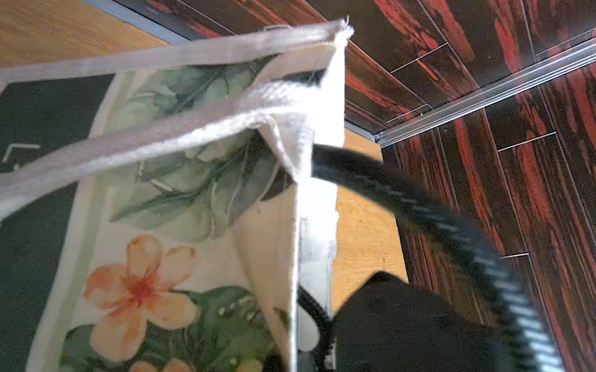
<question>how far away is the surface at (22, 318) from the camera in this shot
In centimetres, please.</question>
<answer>The camera is 10.9 centimetres from the surface at (22, 318).</answer>
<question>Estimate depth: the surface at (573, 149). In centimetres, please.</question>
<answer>Close to 71.2 centimetres.</answer>
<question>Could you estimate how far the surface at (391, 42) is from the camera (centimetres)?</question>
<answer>Maybe 56.0 centimetres.</answer>
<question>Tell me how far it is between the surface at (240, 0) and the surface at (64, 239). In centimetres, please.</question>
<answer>They're about 38.8 centimetres apart.</answer>
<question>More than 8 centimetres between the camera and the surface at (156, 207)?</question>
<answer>yes</answer>
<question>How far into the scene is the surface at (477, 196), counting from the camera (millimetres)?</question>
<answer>806 millimetres, roughly.</answer>
